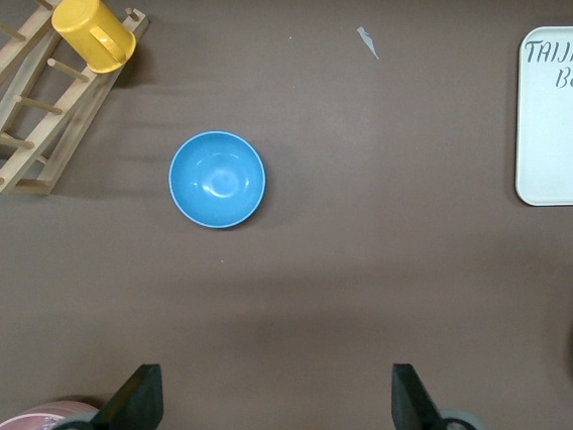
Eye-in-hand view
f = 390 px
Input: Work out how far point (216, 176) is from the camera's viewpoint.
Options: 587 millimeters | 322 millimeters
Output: 587 millimeters
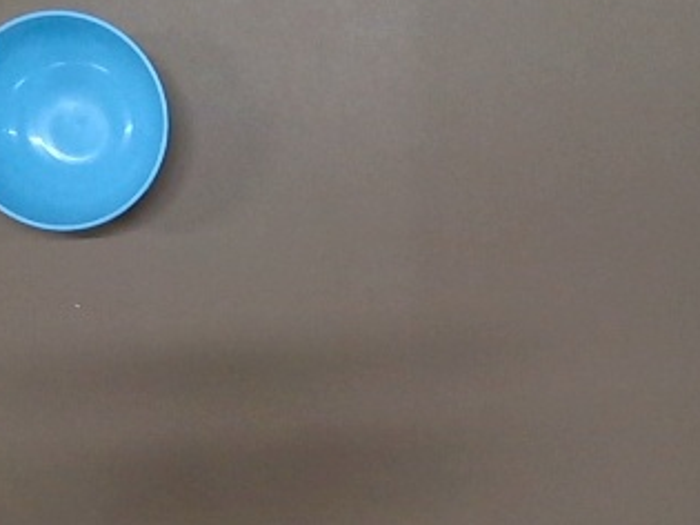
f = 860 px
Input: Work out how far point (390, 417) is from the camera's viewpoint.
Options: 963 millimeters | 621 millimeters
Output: 621 millimeters
